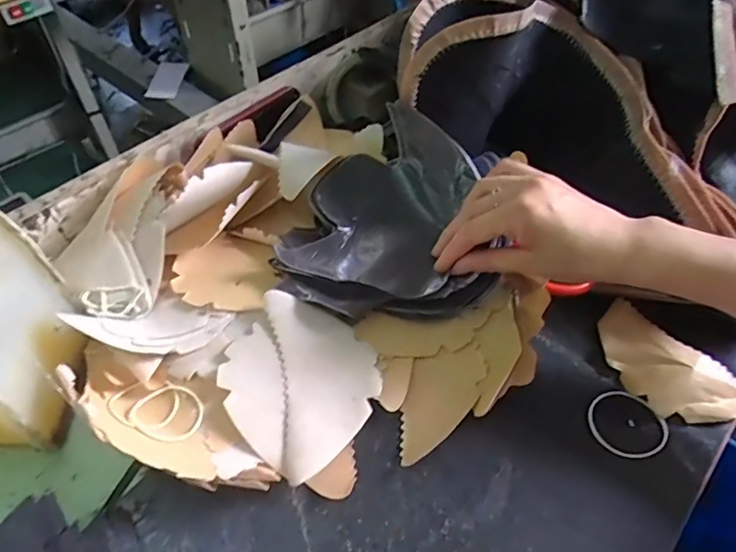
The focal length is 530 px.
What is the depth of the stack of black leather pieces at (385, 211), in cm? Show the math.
Opposite edges: (282, 273), (498, 274)
Actual size ≈ 18.2 cm
Apparent size = √((498 − 282)² + (274 − 273)²) = 216 px
Depth = focal length × actual size / apparent size = 530 × 18.2 / 216 = 44.7 cm
